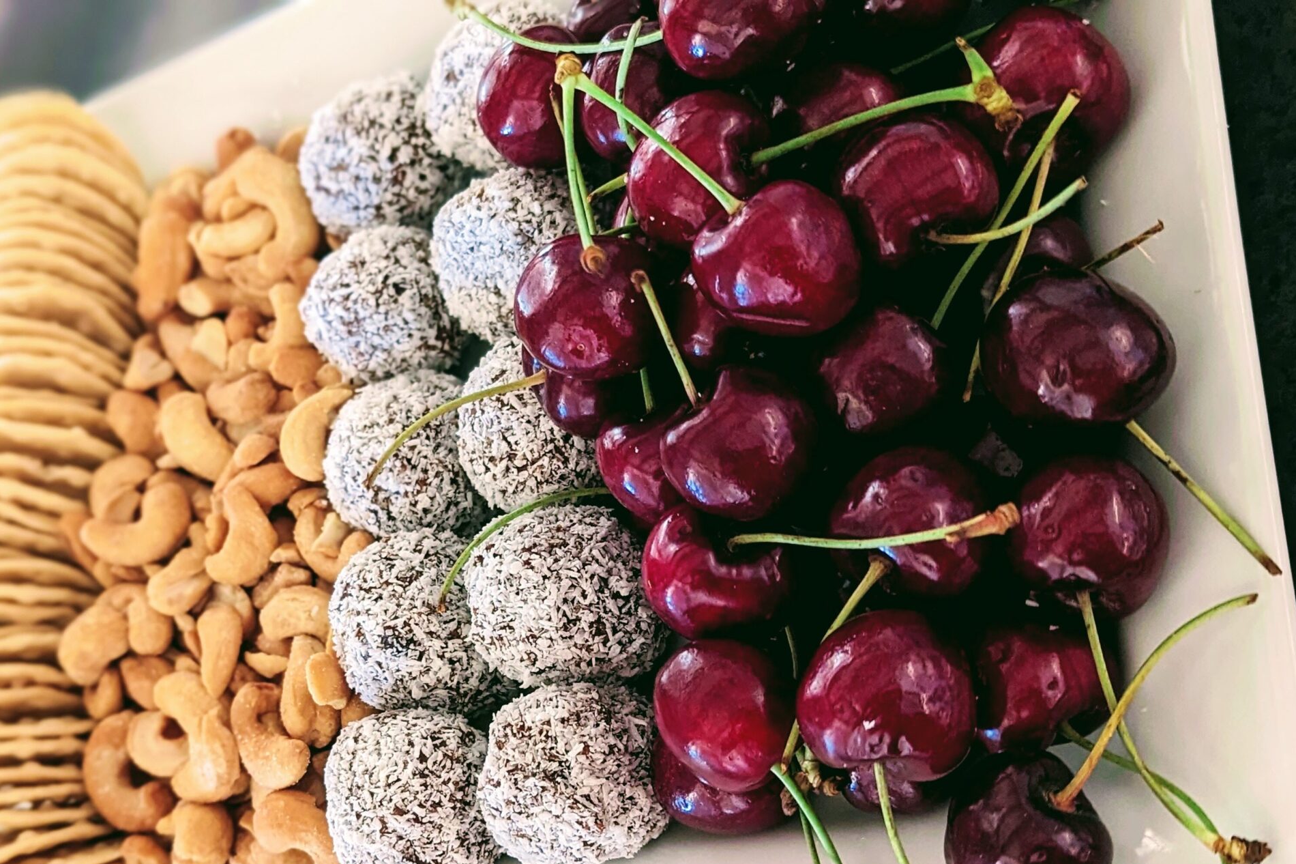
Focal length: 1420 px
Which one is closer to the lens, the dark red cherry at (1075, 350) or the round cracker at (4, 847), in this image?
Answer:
the dark red cherry
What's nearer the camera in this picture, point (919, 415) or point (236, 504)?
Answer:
point (919, 415)
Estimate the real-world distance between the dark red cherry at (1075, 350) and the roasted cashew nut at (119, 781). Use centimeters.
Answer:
16.3 centimetres
